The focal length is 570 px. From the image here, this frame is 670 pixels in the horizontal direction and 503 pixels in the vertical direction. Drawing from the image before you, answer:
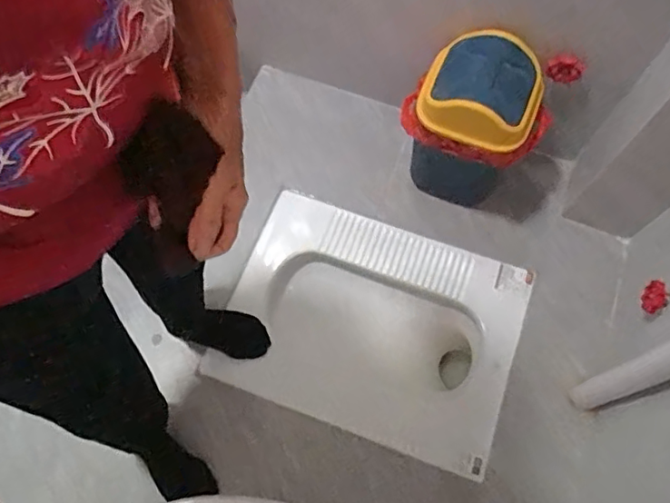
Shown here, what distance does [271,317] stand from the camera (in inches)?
46.94

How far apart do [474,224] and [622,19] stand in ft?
1.55

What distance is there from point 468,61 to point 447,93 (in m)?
0.07

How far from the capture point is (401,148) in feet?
4.29

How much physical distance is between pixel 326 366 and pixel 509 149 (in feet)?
1.83

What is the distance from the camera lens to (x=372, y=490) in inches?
42.03

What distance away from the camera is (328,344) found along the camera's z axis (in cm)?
121.6

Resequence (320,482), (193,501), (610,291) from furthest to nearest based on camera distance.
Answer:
(610,291)
(320,482)
(193,501)

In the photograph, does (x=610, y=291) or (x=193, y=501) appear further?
(x=610, y=291)

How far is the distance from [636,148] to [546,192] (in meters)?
0.23

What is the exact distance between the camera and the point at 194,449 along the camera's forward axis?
1084 millimetres

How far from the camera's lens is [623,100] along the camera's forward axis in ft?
3.43

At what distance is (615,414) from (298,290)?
26.13 inches

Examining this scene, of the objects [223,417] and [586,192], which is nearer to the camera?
[223,417]

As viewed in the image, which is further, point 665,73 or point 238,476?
point 238,476

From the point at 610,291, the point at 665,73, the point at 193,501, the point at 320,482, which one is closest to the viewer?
the point at 193,501

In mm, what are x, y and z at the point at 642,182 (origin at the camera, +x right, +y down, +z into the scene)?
(575, -130, 1074)

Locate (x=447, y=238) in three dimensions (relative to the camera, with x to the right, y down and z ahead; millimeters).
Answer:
(243, -29, 1245)

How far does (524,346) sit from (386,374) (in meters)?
0.29

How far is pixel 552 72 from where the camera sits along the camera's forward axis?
3.511 ft

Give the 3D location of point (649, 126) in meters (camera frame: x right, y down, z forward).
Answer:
(0.547, -0.217, 0.998)

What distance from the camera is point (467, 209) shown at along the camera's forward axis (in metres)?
1.28

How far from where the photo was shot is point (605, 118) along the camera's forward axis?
111.4 centimetres
